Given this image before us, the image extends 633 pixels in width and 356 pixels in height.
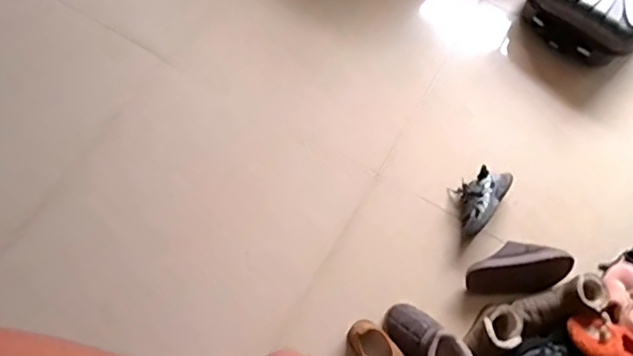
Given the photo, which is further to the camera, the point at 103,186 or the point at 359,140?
the point at 359,140

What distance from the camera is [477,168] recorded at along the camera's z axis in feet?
5.240

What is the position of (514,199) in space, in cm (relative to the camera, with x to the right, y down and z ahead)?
(60.1, 6.4, 159.5)

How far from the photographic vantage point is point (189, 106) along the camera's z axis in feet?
5.995

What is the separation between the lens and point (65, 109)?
1.839 m

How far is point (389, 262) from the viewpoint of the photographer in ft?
5.018

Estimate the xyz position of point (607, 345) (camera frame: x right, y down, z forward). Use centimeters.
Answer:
(71.5, 41.2, 129.0)

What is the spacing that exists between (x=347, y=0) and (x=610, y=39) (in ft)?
3.336

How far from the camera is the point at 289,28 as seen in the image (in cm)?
203.5

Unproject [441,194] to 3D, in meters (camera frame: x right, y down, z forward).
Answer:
(0.375, 0.049, 1.578)

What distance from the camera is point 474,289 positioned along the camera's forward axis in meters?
1.439

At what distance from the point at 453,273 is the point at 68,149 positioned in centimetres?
131.9

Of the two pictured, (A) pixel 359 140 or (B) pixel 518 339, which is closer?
(B) pixel 518 339

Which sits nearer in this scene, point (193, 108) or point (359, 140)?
point (193, 108)

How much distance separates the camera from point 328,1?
218.7cm

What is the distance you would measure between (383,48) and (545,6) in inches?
24.45

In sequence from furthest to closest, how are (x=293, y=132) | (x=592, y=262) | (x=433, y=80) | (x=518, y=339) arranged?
1. (x=293, y=132)
2. (x=433, y=80)
3. (x=592, y=262)
4. (x=518, y=339)

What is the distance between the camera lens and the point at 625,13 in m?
1.594

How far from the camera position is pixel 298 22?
2069 mm

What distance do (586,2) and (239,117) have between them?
1180mm

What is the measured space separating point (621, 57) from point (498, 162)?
55.9cm

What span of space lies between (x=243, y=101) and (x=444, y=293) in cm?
94.4

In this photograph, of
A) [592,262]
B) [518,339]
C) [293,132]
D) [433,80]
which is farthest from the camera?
[293,132]
